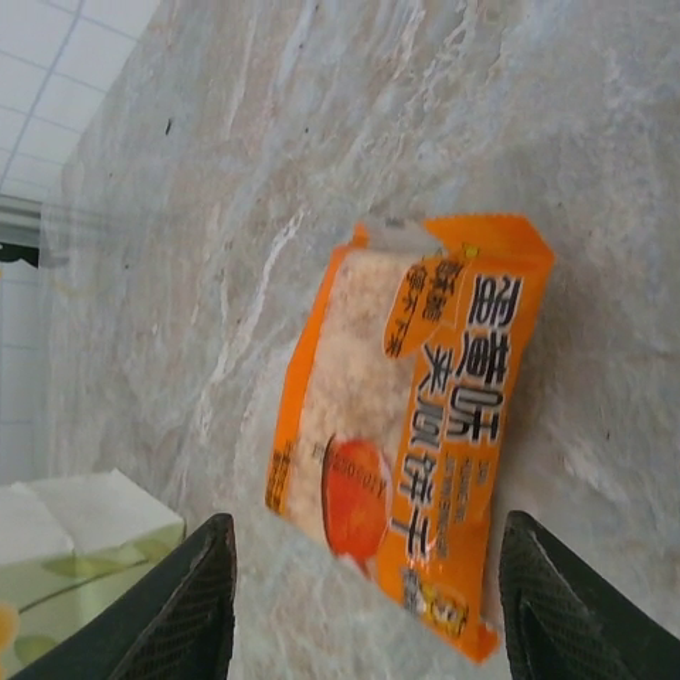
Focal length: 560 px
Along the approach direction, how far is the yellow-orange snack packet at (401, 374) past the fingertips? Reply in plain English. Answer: The forward distance from the fingertips along the tool axis to the yellow-orange snack packet at (401, 374) is 0.043m.
